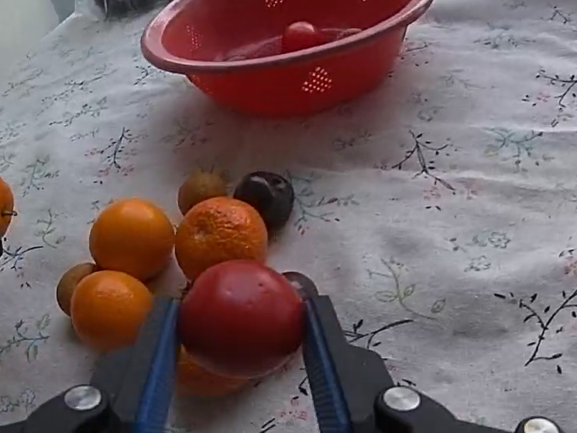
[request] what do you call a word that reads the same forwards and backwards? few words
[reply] a palindrome
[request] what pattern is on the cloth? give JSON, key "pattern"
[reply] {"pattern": "floral sprigs and leafy branches"}
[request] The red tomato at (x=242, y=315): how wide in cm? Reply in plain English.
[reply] The width of the red tomato at (x=242, y=315) is 3.1 cm.
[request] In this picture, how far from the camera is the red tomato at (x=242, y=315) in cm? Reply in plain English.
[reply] In camera coordinates, the red tomato at (x=242, y=315) has a depth of 10.9 cm.
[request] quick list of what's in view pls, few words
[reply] gripper, red and orange round produce, small brown and dark fruits, red colander, patterned cloth
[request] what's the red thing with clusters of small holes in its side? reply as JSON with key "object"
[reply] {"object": "colander"}
